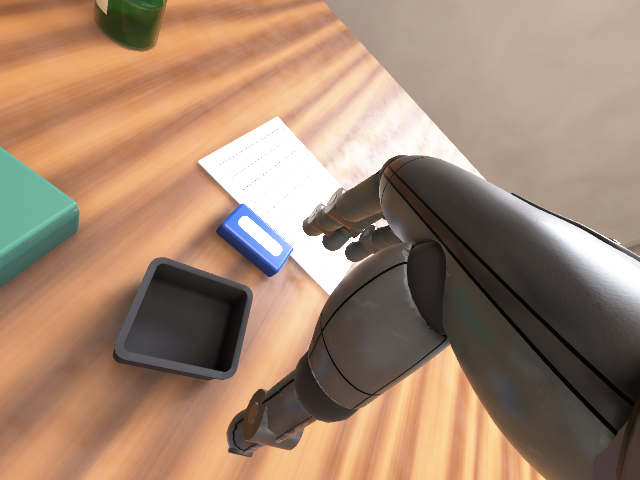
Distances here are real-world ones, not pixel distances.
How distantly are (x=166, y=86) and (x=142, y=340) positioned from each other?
31.9cm

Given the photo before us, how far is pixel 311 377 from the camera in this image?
4.27 inches

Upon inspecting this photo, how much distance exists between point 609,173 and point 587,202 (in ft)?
0.772

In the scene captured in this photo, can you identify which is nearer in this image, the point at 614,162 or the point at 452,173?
the point at 452,173

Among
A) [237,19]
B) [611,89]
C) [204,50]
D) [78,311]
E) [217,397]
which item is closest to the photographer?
[78,311]

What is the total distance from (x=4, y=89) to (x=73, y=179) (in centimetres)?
10.6

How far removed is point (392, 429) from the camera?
1.309ft

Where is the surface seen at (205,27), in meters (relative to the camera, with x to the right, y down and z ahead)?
(-0.181, -0.335, 0.509)

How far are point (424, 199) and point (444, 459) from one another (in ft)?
1.523

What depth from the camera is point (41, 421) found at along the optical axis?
0.229m

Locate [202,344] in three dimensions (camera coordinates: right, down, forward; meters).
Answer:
(-0.112, 0.100, 0.308)

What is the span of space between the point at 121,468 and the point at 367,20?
7.844 ft

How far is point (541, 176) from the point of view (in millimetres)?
2239

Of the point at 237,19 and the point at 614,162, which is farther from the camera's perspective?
the point at 614,162

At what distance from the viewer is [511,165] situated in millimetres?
2265

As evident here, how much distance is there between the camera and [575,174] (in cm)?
215.1

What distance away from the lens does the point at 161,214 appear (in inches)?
13.46

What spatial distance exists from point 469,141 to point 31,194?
247.5 centimetres

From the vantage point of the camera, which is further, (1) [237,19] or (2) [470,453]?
(1) [237,19]

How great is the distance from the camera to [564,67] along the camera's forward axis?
5.947 feet

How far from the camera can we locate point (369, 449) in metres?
0.369

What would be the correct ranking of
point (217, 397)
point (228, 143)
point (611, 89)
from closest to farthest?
1. point (217, 397)
2. point (228, 143)
3. point (611, 89)

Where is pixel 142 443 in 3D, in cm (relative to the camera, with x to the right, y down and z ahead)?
(-14.1, 16.1, 25.6)
